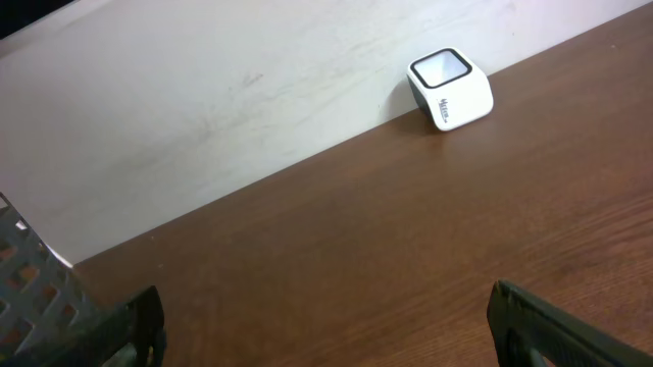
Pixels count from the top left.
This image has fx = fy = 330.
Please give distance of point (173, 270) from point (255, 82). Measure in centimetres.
Straight line: 33 cm.
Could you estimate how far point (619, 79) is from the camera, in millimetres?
It's about 433 mm away.
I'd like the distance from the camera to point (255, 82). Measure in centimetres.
Estimated at 57 cm.
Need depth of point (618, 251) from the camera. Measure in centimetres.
Roughly 25 cm from the viewpoint.
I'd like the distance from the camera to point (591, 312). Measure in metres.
Approximately 0.22 m.
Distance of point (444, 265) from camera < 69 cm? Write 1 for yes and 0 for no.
1
